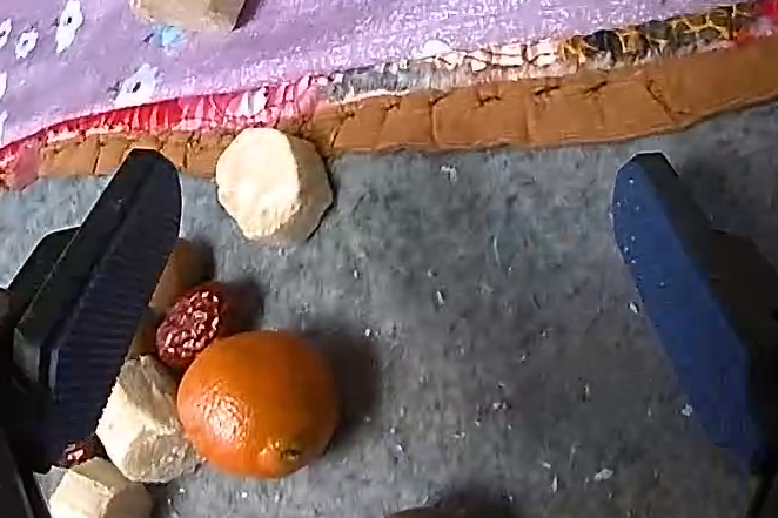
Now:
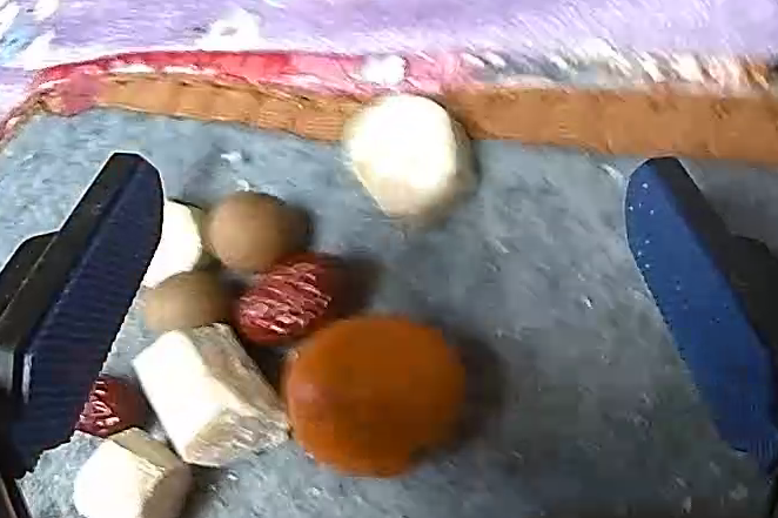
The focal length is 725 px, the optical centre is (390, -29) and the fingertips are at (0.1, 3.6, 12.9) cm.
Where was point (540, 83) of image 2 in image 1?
[375, 93]
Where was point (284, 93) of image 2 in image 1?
[177, 138]
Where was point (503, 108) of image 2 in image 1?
[347, 123]
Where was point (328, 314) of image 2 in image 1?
[226, 335]
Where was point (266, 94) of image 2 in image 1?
[163, 141]
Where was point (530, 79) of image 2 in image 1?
[367, 90]
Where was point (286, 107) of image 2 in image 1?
[179, 150]
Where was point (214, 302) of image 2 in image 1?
[136, 337]
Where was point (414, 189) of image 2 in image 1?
[270, 213]
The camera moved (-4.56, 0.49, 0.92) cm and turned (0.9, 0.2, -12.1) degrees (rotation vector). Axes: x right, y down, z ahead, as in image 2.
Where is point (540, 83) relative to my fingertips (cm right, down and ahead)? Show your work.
In image 1: (375, 93)
Lens distortion: small
With the camera's turn undone = (375, 93) rotated by (-0.9, -0.2, 12.1) degrees = (346, 99)
Disparity in x = 346 − 540 = -194 px
Pixels from centre = 346 − 390 = -44 px
Depth = (focal length × move right − pixels from centre × move ahead) ÷ disparity = (725 × (-4.56) − (-44) × 0.92) ÷ (-194) = (-3306 − (-40.48)) ÷ (-194) = -3265.52 ÷ (-194) = 16.8 cm
Right of the camera = (x − centre x) × depth ÷ focal length = (540 − 390) × 16.8 ÷ 725 = 3.5 cm
Down from the camera = (y − centre y) × depth ÷ focal length = (83 − (-29)) × 16.8 ÷ 725 = 2.6 cm
From the fingertips = (right, down, depth) − fingertips = (3.5, 2.6, 16.8) − (0.1, 3.6, 12.9) = (3.4, -1.0, 3.9) cm
Would the fingertips close on that exact spot? no
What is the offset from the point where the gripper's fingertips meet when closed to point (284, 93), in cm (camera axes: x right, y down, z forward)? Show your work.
In image 1: (177, 138)
Lens distortion: too large to triangulate
Depth ≈ 19.9 cm
Right of the camera = (x − centre x) × depth ÷ focal length = (284 − 390) × 19.9 ÷ 725 = -2.9 cm
Down from the camera = (y − centre y) × depth ÷ focal length = (93 − (-29)) × 19.9 ÷ 725 = 3.3 cm
From the fingertips = (right, down, depth) − fingertips = (-2.9, 3.3, 19.9) − (0.1, 3.6, 12.9) = (-3.0, -0.3, 7.0) cm
Would the fingertips close on that exact spot? no
